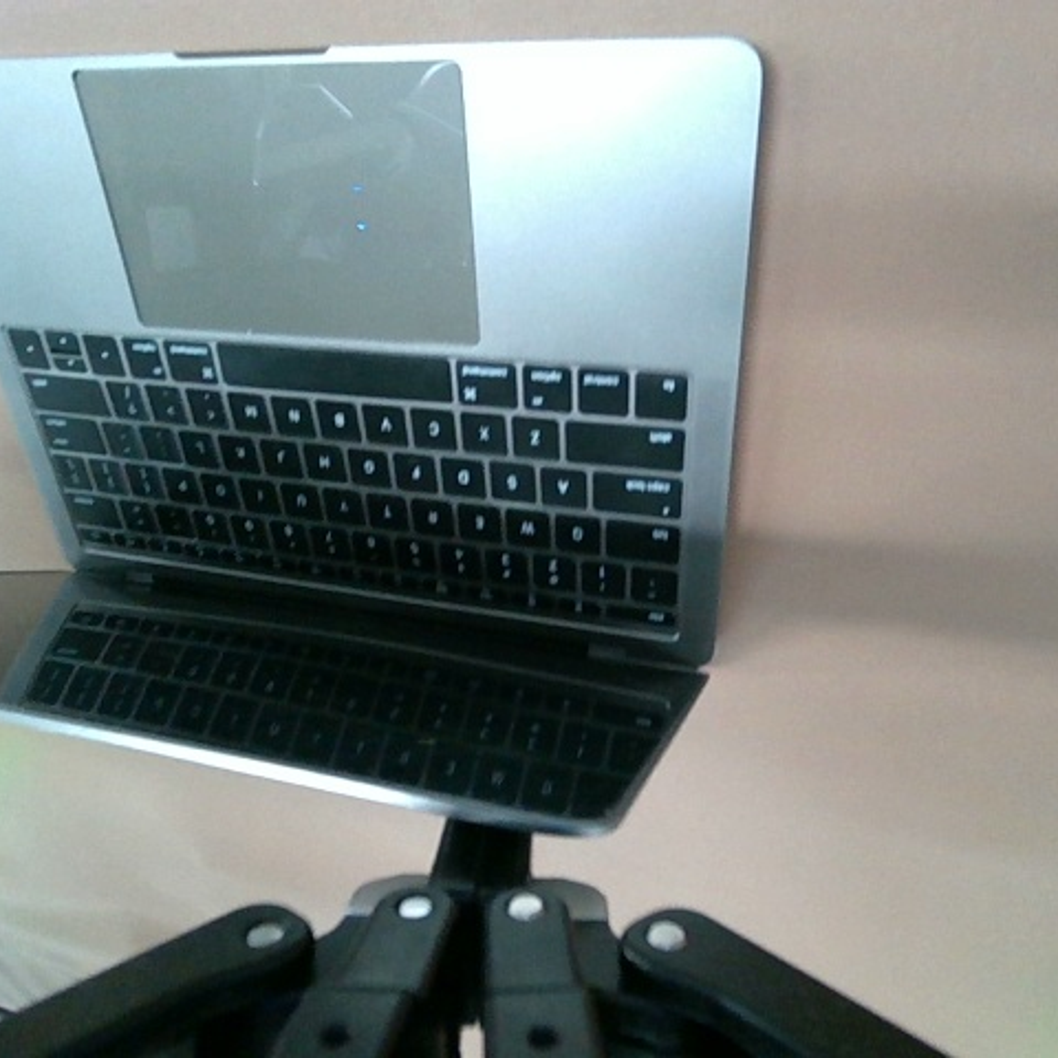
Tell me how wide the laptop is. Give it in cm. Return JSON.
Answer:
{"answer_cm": 21.1}
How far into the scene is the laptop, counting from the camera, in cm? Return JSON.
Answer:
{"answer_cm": 29.1}
